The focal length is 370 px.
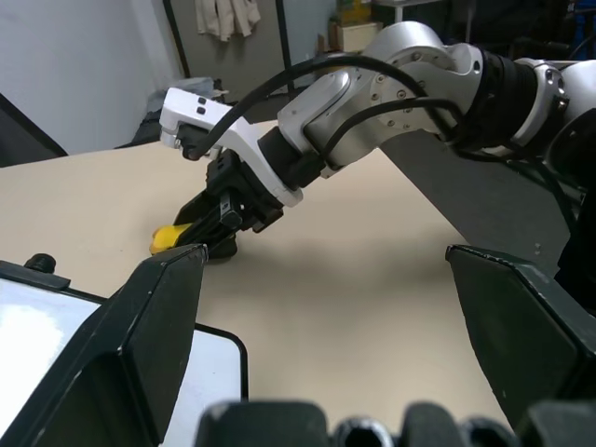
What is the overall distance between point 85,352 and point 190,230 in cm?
25.7

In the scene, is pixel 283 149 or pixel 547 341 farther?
pixel 283 149

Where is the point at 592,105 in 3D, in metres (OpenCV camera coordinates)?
(0.202, -0.082, 0.247)

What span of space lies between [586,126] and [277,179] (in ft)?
0.71

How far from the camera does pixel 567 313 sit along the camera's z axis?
64 millimetres

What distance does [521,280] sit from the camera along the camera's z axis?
0.235 feet

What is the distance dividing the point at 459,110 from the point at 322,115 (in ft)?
0.31

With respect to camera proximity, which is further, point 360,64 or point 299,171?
point 299,171

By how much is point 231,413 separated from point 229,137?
0.23m

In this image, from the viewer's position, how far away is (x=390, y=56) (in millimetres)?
226

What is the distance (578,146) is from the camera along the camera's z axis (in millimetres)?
254

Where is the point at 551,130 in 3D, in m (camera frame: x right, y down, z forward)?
(0.186, -0.070, 0.264)

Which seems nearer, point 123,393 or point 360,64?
point 123,393

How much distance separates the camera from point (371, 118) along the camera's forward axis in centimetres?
25.5

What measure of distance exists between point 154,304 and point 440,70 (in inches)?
9.17

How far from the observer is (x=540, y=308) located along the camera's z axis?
0.218ft

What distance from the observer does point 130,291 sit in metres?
0.07

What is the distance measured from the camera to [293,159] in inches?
10.86

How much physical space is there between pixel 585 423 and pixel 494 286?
0.106 ft

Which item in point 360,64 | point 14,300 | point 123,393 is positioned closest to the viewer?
point 123,393

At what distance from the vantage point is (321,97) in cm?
25.9

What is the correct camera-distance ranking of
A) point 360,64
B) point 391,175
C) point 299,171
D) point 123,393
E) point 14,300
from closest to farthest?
point 123,393 < point 14,300 < point 360,64 < point 299,171 < point 391,175

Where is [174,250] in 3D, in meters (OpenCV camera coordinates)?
(-0.031, 0.006, 0.093)
